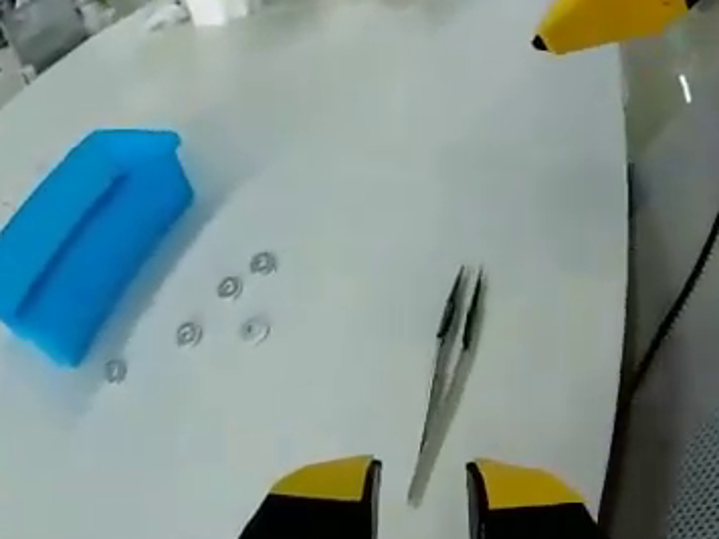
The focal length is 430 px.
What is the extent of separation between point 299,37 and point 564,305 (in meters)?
0.453

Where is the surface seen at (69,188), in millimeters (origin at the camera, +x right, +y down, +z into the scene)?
(-246, -61, 293)

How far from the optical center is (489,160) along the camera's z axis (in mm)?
289

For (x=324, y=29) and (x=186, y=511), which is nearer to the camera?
(x=186, y=511)

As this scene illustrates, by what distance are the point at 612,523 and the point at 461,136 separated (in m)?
0.279

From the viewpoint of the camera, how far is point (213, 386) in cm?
21.2

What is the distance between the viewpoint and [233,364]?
0.219 meters

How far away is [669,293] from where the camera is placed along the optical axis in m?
0.194

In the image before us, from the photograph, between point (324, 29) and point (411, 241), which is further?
point (324, 29)

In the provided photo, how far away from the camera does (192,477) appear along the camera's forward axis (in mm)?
183

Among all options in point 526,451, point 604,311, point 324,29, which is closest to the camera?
point 526,451

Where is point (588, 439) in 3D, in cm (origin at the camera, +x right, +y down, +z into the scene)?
(10.3, 8.1, 16.6)

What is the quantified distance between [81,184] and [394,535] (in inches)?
13.47

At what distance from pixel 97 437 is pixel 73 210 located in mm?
195

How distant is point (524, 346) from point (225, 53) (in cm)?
49.9

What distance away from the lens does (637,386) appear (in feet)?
0.602

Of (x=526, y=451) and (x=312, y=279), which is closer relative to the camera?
(x=526, y=451)

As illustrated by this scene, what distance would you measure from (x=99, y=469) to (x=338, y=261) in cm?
19.0

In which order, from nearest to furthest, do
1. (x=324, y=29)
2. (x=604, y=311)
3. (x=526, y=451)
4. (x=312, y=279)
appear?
(x=526, y=451) < (x=604, y=311) < (x=312, y=279) < (x=324, y=29)

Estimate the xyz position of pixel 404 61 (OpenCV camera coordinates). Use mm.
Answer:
(42, -212, 398)

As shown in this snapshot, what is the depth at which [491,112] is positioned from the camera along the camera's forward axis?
1.072 feet

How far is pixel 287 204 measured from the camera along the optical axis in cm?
28.7

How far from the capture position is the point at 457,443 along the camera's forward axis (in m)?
0.178
